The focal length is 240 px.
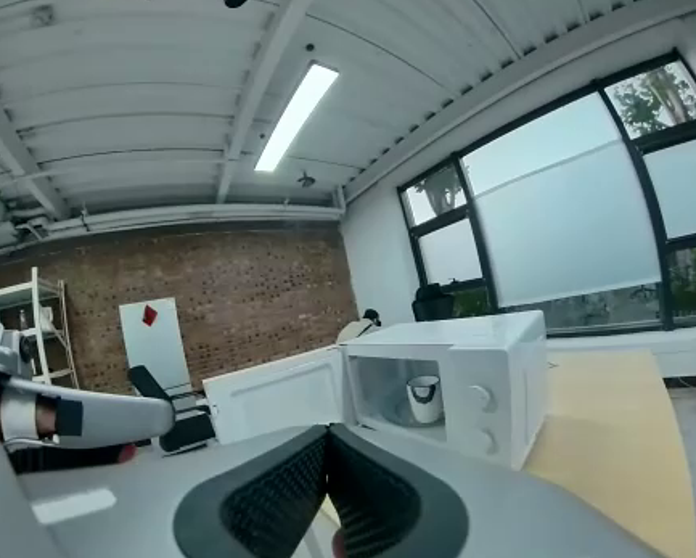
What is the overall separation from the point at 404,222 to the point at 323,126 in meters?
1.54

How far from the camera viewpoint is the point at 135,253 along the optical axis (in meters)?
2.37

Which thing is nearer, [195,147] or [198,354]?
[195,147]

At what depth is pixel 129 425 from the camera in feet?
0.32

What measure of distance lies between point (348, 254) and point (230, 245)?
1866mm

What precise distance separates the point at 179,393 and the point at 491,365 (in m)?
2.55

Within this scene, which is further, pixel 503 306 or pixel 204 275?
pixel 204 275

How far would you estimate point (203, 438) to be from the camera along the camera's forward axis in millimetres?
1208

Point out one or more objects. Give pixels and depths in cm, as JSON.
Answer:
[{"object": "cup", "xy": [423, 396], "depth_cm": 48.6}]

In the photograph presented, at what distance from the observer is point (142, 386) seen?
1345 millimetres

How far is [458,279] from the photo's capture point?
2.81 meters

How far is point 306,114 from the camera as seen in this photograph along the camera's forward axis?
1.66 m

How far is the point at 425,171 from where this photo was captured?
3.00 metres

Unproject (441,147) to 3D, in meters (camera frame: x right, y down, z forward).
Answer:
(1.083, -1.547, 2.638)

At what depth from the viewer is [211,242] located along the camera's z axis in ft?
9.60

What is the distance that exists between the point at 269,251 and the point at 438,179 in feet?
7.96

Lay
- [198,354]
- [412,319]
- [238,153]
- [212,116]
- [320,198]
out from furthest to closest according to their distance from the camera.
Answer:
1. [320,198]
2. [412,319]
3. [198,354]
4. [238,153]
5. [212,116]

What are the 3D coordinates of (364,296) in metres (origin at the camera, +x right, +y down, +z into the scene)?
(0.258, 0.278, 3.858)
